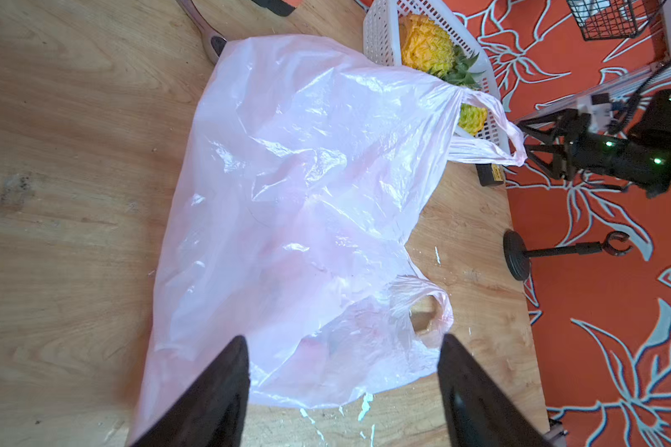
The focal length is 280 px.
1. How far does the arm still need to advance before the fingertips are even with the plastic bag at column 314, row 163?
1: 13.7 inches
2: 8.2 inches
2: 8.2 inches
2. What lateral correction lines the TCP up with the plastic bag at column 314, row 163?
1: 1.1 inches to the right
2: 1.1 inches to the left
2: 1.1 inches to the left
